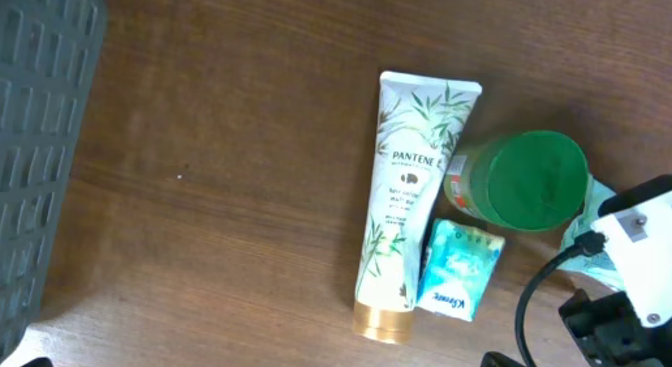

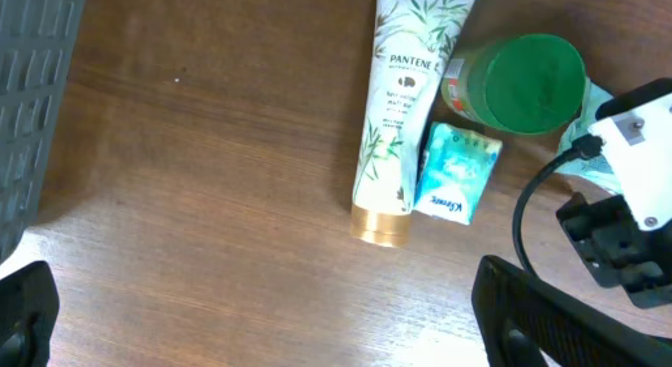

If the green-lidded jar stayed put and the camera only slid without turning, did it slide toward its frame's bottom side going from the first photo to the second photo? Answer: Yes
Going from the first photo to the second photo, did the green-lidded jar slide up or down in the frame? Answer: Up
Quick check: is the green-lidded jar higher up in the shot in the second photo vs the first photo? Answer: Yes
